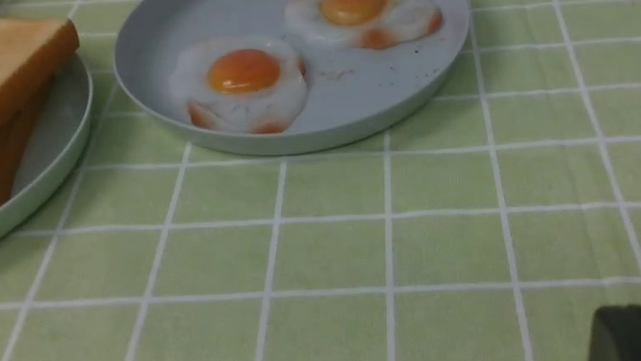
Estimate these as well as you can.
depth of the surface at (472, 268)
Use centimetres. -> 29.8
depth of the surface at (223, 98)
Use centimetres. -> 38.5
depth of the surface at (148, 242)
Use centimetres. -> 33.0
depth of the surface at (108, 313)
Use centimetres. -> 30.4
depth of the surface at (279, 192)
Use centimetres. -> 34.2
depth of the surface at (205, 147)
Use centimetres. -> 36.7
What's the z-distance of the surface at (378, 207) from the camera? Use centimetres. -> 32.8
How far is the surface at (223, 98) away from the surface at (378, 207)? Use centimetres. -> 10.6
